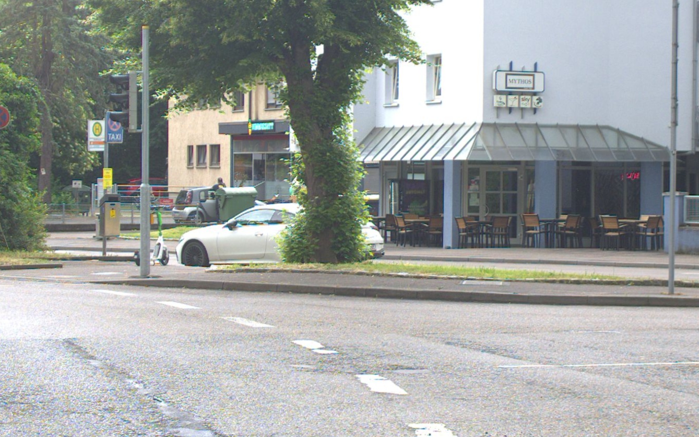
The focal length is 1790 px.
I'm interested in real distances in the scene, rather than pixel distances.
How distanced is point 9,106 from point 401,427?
22037mm

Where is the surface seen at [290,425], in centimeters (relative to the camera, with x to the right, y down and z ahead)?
(-37, 128, 1116)

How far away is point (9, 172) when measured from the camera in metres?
35.3

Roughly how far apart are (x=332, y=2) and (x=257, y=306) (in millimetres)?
7518

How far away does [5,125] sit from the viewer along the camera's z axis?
36.0 meters

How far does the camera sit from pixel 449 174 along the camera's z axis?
5481cm

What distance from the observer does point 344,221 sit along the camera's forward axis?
30.2 m

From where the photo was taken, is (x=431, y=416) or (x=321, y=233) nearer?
(x=431, y=416)

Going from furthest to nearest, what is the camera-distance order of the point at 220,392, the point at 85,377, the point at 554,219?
the point at 554,219
the point at 85,377
the point at 220,392

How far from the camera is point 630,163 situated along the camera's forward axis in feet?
189

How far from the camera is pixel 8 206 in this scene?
1413 inches

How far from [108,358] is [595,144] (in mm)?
34801

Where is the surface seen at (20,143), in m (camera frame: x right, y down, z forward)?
(-6.72, -1.52, 36.39)

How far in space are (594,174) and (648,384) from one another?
43.3 m

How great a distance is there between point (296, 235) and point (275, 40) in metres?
3.36

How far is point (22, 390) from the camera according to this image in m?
13.0

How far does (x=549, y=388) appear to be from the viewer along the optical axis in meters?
13.7

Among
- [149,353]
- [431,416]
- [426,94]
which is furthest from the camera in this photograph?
[426,94]

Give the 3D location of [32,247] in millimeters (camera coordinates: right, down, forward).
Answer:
(-6544, 593, 36855)

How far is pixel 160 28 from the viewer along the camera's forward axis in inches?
1188

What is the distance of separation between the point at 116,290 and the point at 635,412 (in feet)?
48.1

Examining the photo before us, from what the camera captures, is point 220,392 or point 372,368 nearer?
point 220,392
